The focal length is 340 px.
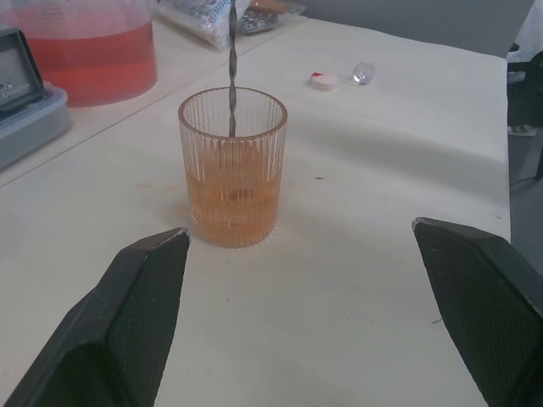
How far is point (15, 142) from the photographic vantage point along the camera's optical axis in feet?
0.941

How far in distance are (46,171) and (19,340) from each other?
0.541 feet

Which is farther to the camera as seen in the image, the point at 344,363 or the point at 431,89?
the point at 431,89

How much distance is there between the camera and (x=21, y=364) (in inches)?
6.98

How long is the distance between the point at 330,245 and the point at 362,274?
0.106 feet

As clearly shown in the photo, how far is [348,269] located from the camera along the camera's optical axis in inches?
9.20

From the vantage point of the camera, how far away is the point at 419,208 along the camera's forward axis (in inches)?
11.22

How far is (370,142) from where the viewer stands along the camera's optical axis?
0.360m

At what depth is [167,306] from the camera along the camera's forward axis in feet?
0.269

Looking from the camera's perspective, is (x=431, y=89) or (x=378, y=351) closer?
(x=378, y=351)

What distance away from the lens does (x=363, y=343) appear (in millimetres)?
193

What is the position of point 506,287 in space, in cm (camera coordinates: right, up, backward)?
(4.5, -1.6, -6.3)

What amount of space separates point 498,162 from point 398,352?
258 mm

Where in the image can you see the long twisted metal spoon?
(232, 68)

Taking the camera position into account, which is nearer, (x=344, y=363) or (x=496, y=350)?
(x=496, y=350)

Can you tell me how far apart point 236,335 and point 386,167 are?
0.719ft

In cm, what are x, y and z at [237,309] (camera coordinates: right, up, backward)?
(-2.1, -6.5, -20.7)

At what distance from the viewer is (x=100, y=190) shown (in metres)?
0.283
